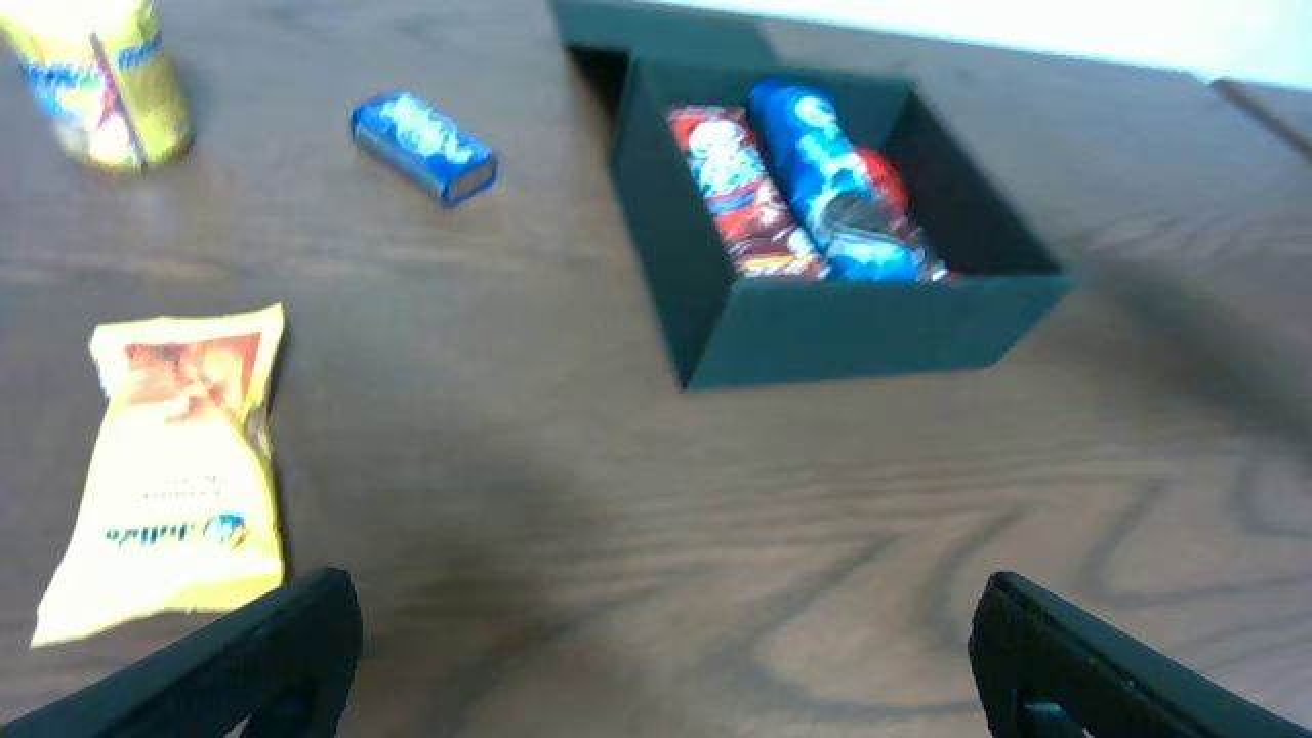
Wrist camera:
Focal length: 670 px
After a 180-degree roll of the camera about its lens axis, is the yellow packet at (175, 546) pictured to the right or left of the blue Oreo pack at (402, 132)?
Answer:
Right
Trimming one side off the image so that the blue Oreo pack is cut out, which side goes, the left or right?
Answer:
Left
Should the camera pan right to bring the yellow packet at (175, 546) to the centre of the shot?
Answer:
No
Leaving out the nearer of the yellow packet at (175, 546) and the blue Oreo pack to the camera, is the blue Oreo pack the one left?
Answer:
Yes
